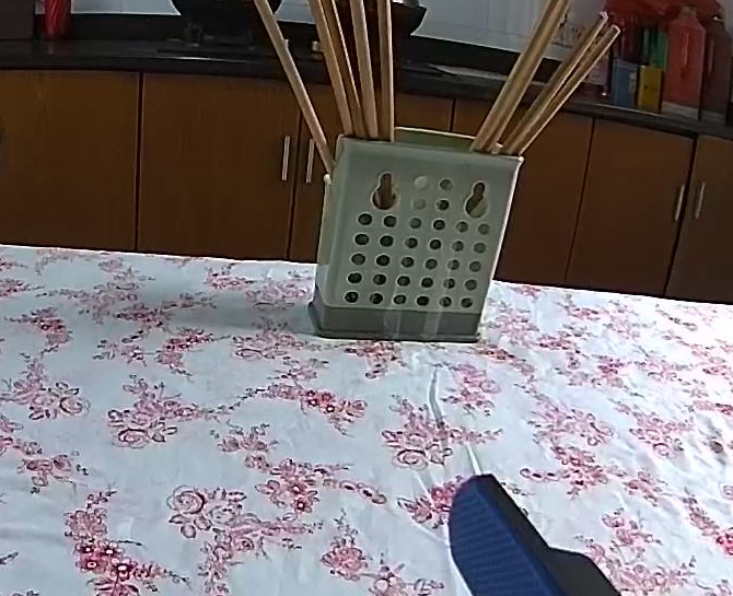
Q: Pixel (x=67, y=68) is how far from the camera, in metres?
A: Estimated at 1.405 m.
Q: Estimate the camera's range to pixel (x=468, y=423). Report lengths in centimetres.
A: It's about 40.8 cm away.
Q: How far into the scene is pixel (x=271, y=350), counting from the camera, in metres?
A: Depth: 0.455 m.
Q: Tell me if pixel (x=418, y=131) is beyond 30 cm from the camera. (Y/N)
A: Y
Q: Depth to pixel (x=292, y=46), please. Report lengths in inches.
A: 66.3 in.
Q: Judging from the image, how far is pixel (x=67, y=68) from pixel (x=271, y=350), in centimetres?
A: Straight line: 127.2 cm.
